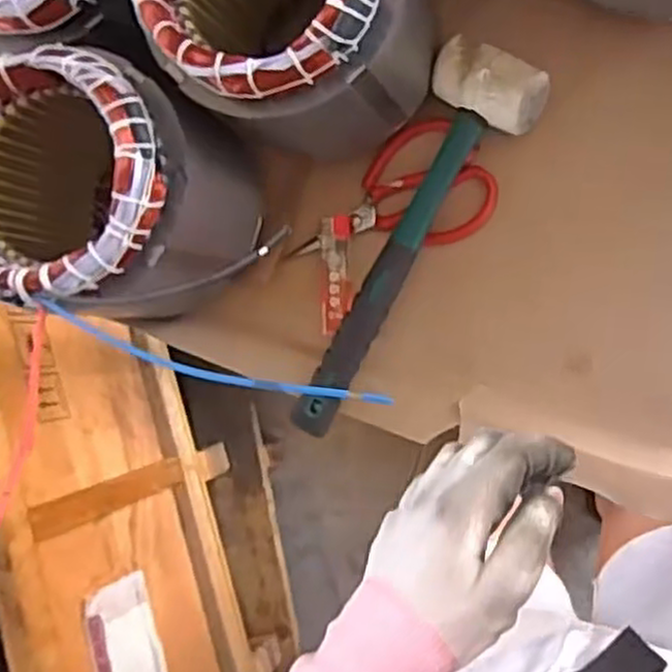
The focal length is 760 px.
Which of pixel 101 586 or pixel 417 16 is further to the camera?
pixel 101 586

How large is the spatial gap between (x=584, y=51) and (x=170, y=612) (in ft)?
3.007

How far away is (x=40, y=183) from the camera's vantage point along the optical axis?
0.507m

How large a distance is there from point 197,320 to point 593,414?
28.3 centimetres

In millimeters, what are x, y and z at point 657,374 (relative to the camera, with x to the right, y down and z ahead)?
(214, 25, 479)

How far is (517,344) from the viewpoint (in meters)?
0.512

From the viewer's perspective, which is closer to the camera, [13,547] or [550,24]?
[550,24]

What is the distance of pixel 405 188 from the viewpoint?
0.537 metres

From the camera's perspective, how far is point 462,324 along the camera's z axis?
52.2 centimetres

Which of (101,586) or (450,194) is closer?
(450,194)

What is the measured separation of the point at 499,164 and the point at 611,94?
9.0 cm

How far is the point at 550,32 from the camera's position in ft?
1.647

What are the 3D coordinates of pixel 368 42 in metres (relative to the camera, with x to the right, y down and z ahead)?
(0.020, -0.165, 0.422)

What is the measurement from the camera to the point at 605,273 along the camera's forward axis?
495mm

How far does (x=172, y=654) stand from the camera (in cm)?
108.5

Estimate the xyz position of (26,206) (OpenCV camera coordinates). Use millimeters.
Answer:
(-184, -82, 509)

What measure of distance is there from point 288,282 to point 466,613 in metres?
0.298

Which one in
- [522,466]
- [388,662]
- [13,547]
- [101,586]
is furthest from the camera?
[101,586]

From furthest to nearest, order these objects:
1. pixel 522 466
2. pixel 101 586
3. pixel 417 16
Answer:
pixel 101 586
pixel 417 16
pixel 522 466

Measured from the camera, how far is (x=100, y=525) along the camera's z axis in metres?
1.041

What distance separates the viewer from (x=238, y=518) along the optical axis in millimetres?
1299

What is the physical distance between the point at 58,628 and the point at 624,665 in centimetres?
64.8

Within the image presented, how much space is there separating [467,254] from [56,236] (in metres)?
0.265
